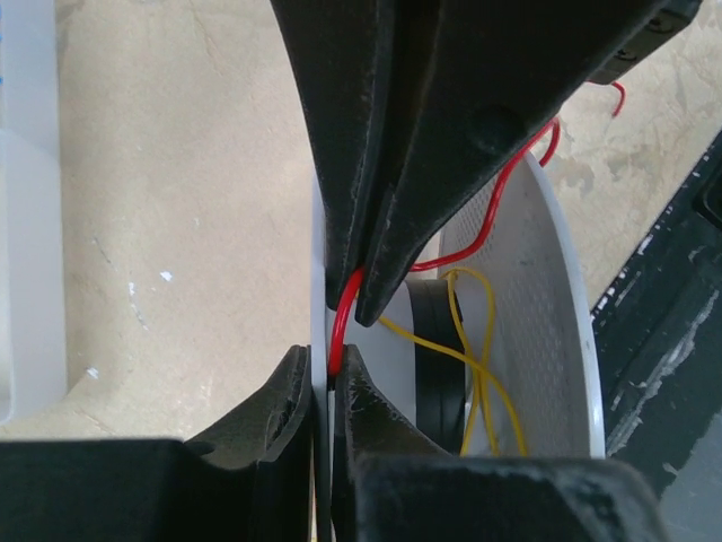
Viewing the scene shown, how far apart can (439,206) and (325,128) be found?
0.025 meters

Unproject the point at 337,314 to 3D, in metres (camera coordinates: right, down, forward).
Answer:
(-0.006, 0.010, 0.117)

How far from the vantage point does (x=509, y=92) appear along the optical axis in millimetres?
64

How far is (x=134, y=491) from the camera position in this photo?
1.22 inches

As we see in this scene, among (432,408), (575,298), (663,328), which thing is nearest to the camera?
(575,298)

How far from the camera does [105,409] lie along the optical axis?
0.284 metres

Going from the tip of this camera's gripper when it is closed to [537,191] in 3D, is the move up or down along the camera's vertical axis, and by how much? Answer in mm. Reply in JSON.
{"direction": "up", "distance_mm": 49}

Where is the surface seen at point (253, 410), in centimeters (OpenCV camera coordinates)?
(-2.0, 2.6, 9.1)

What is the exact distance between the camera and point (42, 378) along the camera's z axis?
9.99 inches

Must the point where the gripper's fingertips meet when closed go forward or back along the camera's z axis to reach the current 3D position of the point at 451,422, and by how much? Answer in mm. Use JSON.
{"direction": "forward", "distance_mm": 20}

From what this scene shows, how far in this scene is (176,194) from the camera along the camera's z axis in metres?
0.300

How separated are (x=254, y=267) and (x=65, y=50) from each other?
0.178m

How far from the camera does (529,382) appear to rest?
146 mm

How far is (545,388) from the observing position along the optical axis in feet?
0.443

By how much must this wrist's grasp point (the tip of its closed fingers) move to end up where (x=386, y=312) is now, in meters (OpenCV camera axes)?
(0.019, -0.011, 0.028)

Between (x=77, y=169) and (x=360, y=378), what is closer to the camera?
(x=360, y=378)

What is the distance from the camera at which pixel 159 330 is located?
0.292 metres

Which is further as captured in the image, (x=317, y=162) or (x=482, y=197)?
(x=482, y=197)

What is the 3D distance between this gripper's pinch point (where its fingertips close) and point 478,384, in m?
0.055

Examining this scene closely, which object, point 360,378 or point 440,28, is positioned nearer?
point 440,28

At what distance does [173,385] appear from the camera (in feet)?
0.954

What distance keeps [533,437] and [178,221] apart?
0.787 ft

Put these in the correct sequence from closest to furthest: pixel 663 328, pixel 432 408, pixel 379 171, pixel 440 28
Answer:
pixel 440 28, pixel 379 171, pixel 432 408, pixel 663 328

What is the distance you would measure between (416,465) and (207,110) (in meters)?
0.314

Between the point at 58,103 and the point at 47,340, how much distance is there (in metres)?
0.146

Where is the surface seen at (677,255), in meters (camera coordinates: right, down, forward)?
(0.224, -0.011, 0.343)

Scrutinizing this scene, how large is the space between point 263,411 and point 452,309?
0.104 m
